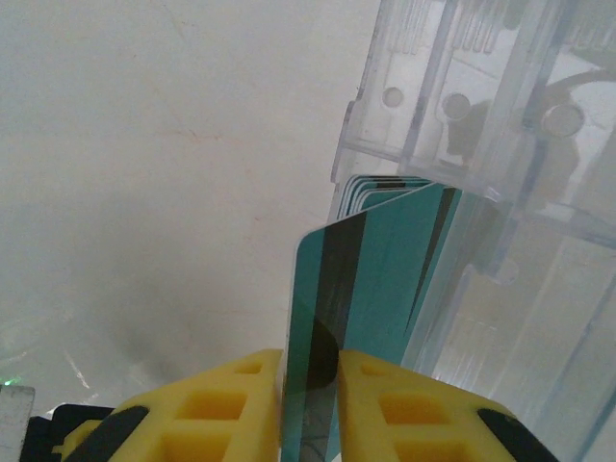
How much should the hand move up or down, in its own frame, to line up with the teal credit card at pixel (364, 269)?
up 2.5 centimeters

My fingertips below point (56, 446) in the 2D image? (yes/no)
no

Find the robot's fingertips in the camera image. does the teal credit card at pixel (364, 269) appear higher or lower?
higher

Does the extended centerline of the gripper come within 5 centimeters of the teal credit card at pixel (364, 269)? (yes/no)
yes

